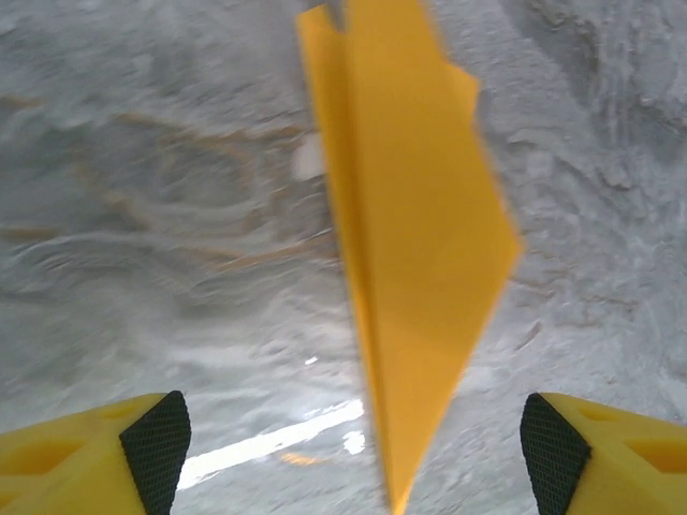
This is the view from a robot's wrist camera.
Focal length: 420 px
So how far away from us is the plane seen at (413, 236) in this picture? Say it as you would aloud. Answer: Eighteen centimetres
